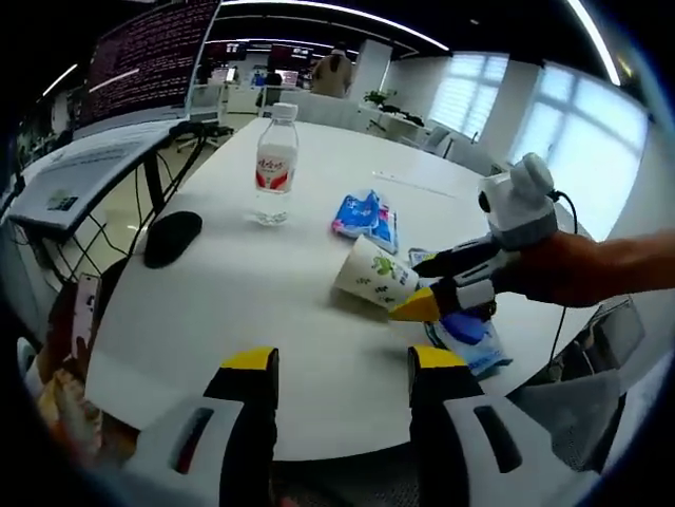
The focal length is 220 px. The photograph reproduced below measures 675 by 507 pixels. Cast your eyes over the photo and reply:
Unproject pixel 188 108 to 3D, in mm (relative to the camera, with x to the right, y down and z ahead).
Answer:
(-224, -205, 210)

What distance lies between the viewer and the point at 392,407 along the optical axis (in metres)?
0.170

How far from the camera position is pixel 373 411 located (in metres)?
0.165

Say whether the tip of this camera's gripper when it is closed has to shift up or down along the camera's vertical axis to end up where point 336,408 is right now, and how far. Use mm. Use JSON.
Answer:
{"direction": "down", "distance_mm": 87}

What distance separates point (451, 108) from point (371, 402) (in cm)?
436.5

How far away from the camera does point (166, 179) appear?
163.0 cm

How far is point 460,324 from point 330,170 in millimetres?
451

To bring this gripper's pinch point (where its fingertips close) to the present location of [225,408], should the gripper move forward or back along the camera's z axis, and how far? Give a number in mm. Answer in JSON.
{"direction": "back", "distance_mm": 71}

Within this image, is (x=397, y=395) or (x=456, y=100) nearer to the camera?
(x=397, y=395)

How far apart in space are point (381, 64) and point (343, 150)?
5.781 metres

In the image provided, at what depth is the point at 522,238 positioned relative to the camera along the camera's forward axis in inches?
5.50

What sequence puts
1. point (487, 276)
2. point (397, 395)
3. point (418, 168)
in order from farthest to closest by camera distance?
point (418, 168)
point (397, 395)
point (487, 276)

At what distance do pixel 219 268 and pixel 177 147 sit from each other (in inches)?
128.22

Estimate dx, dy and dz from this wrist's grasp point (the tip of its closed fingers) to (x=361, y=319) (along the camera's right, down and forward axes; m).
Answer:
(0.021, 0.025, 0.116)

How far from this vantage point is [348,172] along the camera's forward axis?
0.550 metres

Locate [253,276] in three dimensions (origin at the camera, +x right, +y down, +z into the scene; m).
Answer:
(-0.106, 0.029, 0.245)

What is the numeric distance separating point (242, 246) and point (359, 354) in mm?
198

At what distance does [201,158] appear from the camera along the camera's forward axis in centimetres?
205.7

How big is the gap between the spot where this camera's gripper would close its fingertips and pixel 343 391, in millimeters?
92

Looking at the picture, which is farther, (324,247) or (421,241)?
(421,241)

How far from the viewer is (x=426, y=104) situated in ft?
11.981

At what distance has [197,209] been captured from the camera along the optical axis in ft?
0.996

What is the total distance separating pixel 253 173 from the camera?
43.1cm

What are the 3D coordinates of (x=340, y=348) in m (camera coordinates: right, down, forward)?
(-0.004, 0.096, 0.209)

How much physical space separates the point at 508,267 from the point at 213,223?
0.365 metres

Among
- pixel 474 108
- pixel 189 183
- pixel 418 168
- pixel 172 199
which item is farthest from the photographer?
pixel 474 108

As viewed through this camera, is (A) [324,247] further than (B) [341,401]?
Yes
